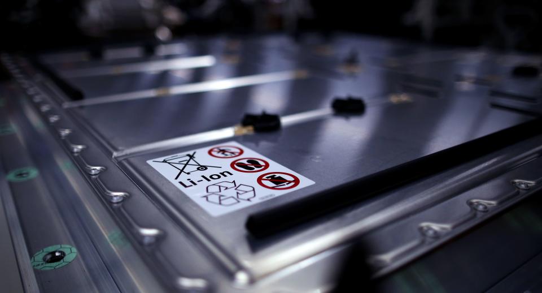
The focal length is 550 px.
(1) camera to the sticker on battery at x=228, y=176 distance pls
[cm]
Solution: around 48.1 cm
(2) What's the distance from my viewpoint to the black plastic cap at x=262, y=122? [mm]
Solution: around 602 mm
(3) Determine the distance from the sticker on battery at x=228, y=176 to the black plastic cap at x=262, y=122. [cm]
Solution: around 13.5 cm
